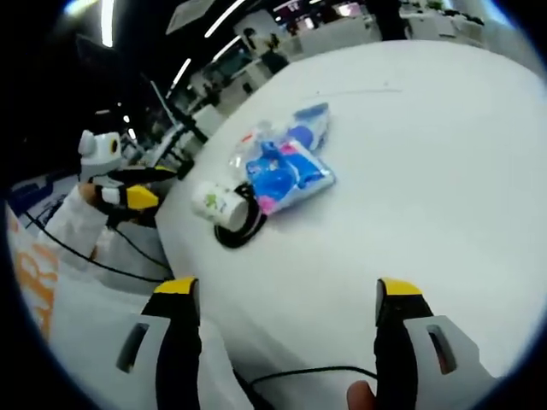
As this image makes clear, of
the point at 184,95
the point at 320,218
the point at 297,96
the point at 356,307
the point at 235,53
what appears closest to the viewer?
the point at 356,307

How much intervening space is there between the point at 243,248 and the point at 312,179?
0.143 meters

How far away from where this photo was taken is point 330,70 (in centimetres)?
51.8

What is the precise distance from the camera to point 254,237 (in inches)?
10.34

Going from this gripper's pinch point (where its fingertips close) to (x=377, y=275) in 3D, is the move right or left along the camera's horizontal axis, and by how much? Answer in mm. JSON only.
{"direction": "right", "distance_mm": 80}

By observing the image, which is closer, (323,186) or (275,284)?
(275,284)

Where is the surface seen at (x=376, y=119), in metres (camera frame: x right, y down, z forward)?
(0.162, -0.142, 0.265)

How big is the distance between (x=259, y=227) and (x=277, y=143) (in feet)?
0.618

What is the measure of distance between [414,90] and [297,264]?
39.8 centimetres

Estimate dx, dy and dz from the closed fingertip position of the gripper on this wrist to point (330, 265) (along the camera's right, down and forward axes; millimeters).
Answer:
(39, 15, 55)

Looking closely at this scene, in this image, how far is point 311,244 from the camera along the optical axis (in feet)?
0.684

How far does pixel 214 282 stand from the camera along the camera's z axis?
0.253 meters

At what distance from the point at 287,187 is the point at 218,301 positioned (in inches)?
7.80

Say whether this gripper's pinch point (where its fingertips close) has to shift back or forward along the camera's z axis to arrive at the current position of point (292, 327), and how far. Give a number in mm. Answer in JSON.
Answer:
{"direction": "forward", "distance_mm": 32}

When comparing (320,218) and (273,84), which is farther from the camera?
(273,84)

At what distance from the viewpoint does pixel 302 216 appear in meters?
0.239

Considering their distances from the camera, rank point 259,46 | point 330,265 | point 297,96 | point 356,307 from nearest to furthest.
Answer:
point 356,307 → point 330,265 → point 297,96 → point 259,46

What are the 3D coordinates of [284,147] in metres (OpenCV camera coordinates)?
(0.001, -0.092, 0.307)

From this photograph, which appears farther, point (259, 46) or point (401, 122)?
point (259, 46)

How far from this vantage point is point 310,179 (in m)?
0.239

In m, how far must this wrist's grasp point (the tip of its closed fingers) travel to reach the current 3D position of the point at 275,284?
0.090

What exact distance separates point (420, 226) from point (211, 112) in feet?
7.357

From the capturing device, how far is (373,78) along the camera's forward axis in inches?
13.74

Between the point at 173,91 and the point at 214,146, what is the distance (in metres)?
4.632

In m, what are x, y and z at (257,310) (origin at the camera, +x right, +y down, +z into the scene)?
(-0.032, 0.136, 0.192)

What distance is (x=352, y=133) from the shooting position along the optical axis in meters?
0.277

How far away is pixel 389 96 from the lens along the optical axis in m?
0.280
